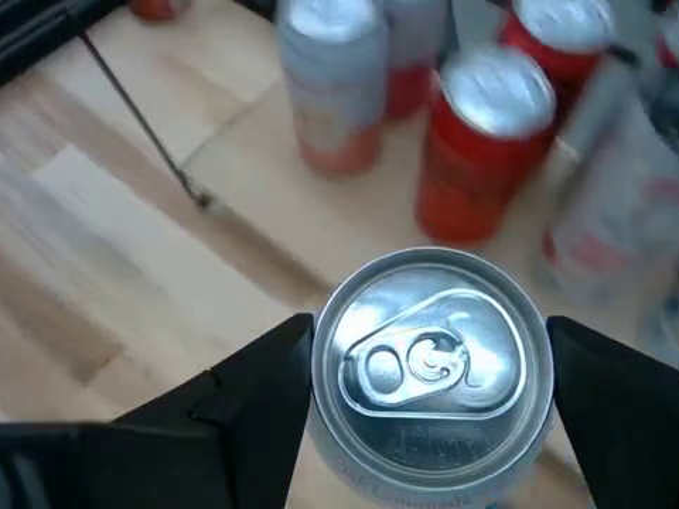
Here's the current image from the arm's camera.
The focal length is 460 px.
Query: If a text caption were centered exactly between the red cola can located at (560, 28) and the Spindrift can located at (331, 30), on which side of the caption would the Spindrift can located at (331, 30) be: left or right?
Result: Left
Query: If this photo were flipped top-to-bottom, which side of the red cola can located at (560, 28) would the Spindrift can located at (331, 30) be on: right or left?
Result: Left
